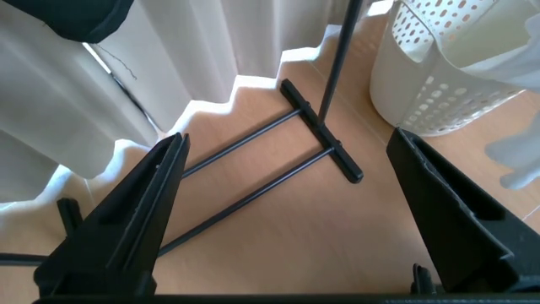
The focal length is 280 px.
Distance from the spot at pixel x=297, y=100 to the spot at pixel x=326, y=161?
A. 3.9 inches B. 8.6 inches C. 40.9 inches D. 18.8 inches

B. 8.6 inches

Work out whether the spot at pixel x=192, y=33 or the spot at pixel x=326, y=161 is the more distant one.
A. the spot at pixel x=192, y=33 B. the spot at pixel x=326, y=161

B. the spot at pixel x=326, y=161

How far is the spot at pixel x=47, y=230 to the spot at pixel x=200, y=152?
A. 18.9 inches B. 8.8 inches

A. 18.9 inches

